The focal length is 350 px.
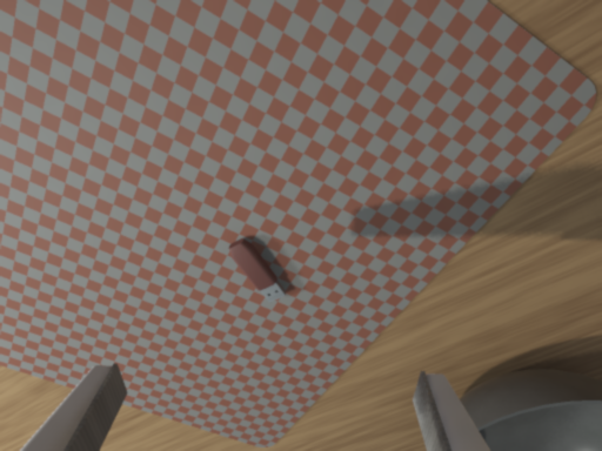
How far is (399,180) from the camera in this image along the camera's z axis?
18.6 cm

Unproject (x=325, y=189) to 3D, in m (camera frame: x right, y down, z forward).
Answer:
(0.013, -0.019, 0.189)

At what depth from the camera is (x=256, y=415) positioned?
290mm

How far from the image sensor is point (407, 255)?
0.688 feet

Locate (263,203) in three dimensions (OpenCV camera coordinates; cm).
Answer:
(-2.0, -1.2, 19.4)

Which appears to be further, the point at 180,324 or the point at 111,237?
the point at 180,324

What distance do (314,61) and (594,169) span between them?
0.155 meters

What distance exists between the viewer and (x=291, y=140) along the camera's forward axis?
0.578 feet

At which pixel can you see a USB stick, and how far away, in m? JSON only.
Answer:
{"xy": [256, 269], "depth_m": 0.206}

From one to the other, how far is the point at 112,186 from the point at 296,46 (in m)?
0.120

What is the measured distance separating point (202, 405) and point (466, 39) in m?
0.302

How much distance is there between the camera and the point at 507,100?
0.543ft

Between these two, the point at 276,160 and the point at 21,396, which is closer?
the point at 276,160

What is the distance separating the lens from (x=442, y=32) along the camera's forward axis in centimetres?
15.2

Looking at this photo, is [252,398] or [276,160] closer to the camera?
[276,160]

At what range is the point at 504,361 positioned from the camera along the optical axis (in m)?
0.256

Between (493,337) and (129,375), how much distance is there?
26.6 cm

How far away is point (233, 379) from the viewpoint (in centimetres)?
26.9
